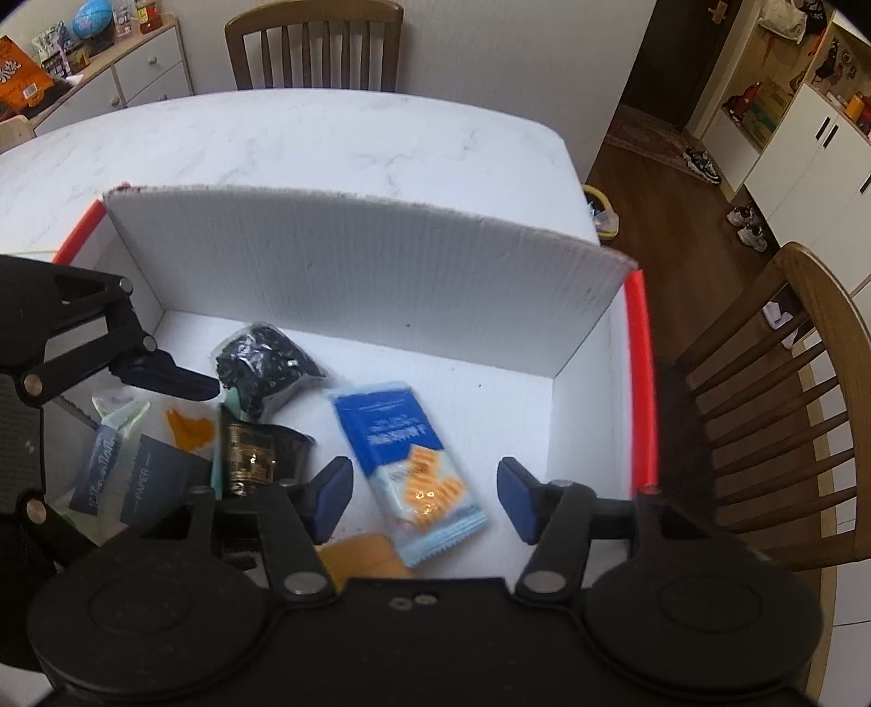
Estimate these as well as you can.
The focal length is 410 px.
> Does the blue cracker packet measure narrower than 0.08 metres?
yes
> Image question: is the box near [482, 312] up or down from the blue cracker packet?
up
